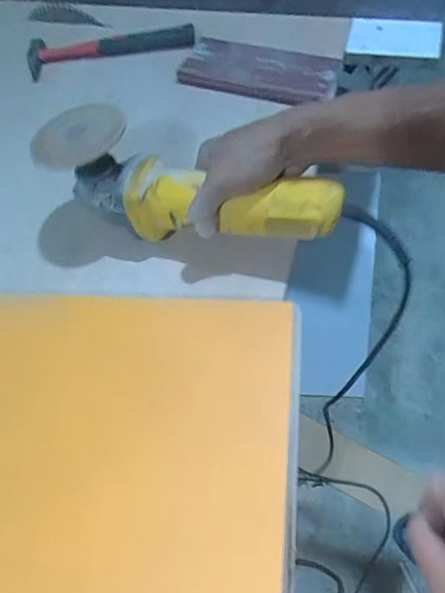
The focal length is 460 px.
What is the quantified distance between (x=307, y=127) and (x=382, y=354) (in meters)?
1.00

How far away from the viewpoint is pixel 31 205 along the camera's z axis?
0.53m

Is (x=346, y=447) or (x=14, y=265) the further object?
(x=346, y=447)

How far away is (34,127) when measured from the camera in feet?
2.00

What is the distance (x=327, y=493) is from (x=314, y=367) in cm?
29.6

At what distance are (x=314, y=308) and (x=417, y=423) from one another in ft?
1.33

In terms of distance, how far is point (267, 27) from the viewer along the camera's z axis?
2.264 ft

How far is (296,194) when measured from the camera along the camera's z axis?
1.286 feet

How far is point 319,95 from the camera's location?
21.88 inches

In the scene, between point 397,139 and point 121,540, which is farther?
point 121,540

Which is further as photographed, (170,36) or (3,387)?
(170,36)

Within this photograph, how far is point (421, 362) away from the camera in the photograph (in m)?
1.23

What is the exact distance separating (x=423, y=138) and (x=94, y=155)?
10.51 inches

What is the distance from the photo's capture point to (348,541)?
1.01 meters

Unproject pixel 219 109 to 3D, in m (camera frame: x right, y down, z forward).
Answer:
(-0.003, -0.241, 0.607)

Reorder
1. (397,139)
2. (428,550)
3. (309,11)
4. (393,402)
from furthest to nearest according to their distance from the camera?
(393,402)
(309,11)
(397,139)
(428,550)

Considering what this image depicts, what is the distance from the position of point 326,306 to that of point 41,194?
28.16 inches

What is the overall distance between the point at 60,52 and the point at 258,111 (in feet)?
1.04

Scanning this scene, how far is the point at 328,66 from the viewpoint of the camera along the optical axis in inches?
23.19

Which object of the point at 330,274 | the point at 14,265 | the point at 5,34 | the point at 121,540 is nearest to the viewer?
the point at 121,540

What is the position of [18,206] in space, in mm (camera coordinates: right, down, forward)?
(-230, -101, 535)

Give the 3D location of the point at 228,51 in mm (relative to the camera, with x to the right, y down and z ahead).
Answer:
(8, -325, 625)

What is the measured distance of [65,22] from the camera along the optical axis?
29.10 inches
